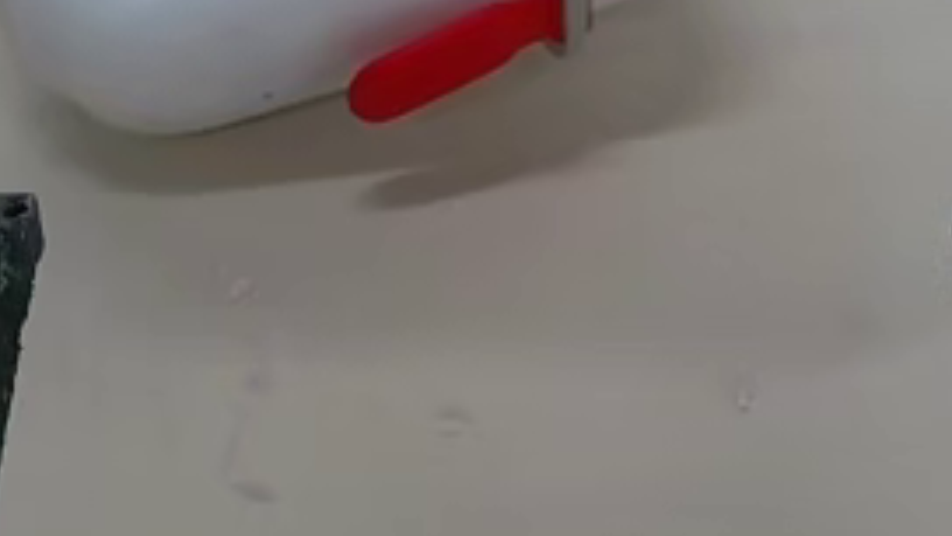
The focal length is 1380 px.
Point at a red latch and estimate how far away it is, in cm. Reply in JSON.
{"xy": [460, 40], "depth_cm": 18.5}
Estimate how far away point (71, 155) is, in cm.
19.6
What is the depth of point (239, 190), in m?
0.191
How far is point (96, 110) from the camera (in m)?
0.188
